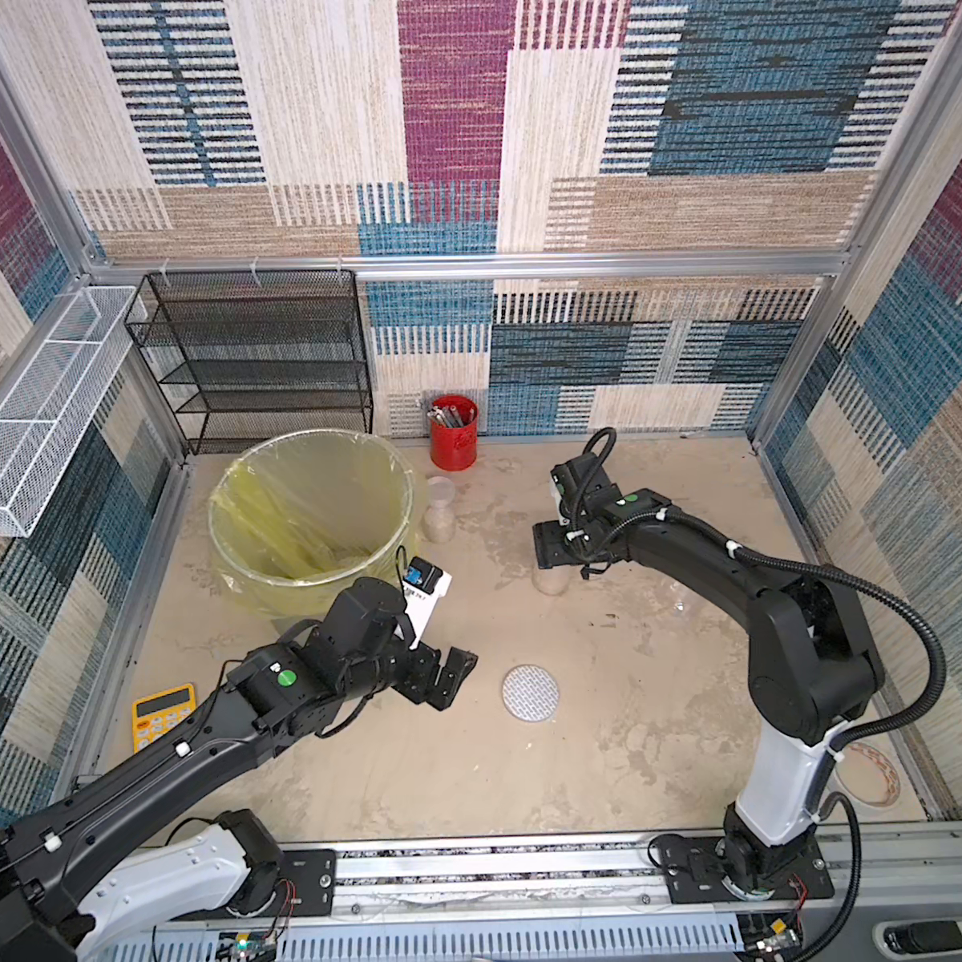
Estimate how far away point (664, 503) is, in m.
0.69
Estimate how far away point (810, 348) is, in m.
1.09
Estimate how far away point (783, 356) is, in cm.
112.9
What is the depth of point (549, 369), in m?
1.15
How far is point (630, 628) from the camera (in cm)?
97.3
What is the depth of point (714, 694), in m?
0.90
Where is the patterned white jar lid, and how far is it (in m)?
(530, 693), 0.893 m
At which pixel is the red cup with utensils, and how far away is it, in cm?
(453, 418), 105.8 cm
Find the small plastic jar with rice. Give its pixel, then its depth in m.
(438, 523), 1.042 m
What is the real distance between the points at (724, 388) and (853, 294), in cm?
26.4
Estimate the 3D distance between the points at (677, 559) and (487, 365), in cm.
62.9
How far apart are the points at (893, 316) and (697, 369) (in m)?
0.32
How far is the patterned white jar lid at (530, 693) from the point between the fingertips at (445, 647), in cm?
20.9
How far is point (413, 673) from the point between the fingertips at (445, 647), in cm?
10.4
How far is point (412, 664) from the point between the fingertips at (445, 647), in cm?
10.5
